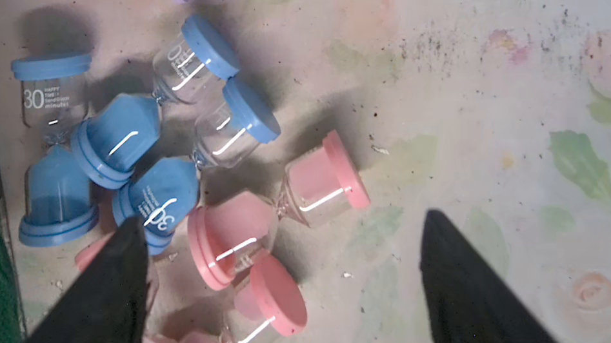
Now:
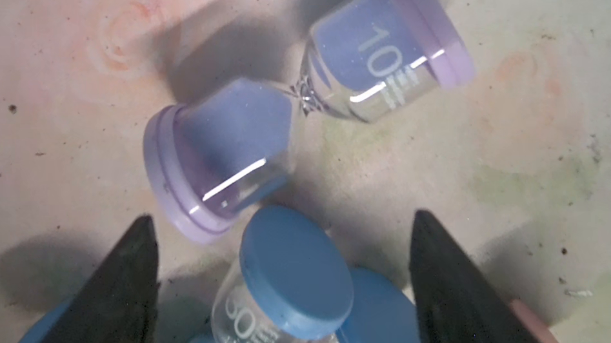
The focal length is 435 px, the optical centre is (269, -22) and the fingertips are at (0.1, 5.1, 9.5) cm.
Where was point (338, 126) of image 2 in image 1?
out of view
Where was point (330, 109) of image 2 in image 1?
out of view
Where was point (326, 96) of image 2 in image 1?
out of view
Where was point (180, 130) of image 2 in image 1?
out of view
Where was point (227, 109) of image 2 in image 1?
out of view
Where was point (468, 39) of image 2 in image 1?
out of view
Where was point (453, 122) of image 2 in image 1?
[325, 6]
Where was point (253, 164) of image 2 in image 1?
out of view
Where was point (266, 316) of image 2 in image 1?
[191, 51]
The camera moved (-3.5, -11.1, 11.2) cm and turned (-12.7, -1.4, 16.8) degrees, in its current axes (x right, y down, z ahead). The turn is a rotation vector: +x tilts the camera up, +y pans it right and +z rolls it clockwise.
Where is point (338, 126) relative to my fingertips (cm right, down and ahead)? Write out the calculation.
In image 1: out of view, so can't triangulate
Estimated depth: about 17.3 cm
Right of the camera: about 2.7 cm
Down from the camera: about 5.5 cm
From the fingertips = (right, down, depth) - fingertips = (2.7, 5.5, 17.3) - (0.1, 5.1, 9.5) = (2.6, 0.4, 7.8) cm
Would the fingertips close on that exact spot? no
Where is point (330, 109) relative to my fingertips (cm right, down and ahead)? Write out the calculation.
In image 1: out of view, so can't triangulate
Estimated depth: about 14.4 cm
Right of the camera: about 2.0 cm
Down from the camera: about 4.0 cm
From the fingertips = (right, down, depth) - fingertips = (2.0, 4.0, 14.4) - (0.1, 5.1, 9.5) = (1.9, -1.1, 4.9) cm
Would the fingertips close on that exact spot? no
